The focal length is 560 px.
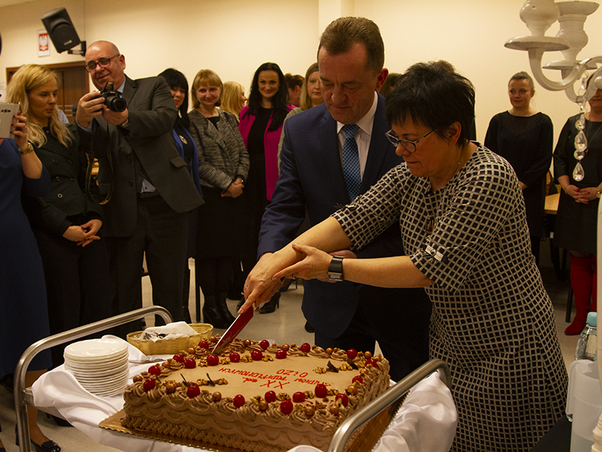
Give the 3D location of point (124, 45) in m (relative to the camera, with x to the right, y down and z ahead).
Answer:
(-2.69, -2.75, 8.54)

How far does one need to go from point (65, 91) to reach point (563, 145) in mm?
7580

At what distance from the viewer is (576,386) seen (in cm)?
119

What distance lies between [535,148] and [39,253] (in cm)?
395

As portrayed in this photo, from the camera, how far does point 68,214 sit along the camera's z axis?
270cm

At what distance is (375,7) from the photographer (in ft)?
22.6

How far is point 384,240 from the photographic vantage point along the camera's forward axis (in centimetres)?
177

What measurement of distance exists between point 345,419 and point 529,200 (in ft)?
13.9

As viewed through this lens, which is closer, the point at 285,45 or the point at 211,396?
the point at 211,396

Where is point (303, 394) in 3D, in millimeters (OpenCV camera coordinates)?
(5, 353, 1186)

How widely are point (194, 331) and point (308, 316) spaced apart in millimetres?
389

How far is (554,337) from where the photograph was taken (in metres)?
1.54

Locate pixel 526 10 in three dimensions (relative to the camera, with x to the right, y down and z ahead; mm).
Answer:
(448, -429, 1133)

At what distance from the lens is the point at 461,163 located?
147 cm

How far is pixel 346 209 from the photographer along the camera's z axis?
166 centimetres

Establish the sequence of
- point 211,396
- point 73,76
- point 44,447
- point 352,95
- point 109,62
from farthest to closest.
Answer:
point 73,76, point 109,62, point 44,447, point 352,95, point 211,396

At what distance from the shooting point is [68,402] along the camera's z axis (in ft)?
4.50

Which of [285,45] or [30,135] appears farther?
[285,45]

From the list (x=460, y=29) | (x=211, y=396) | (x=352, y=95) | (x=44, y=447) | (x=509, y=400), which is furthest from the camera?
(x=460, y=29)

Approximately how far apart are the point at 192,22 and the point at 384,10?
9.41 feet

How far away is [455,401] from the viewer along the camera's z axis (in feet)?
5.04

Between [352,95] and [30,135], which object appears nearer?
[352,95]

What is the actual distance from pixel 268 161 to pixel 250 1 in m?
4.11
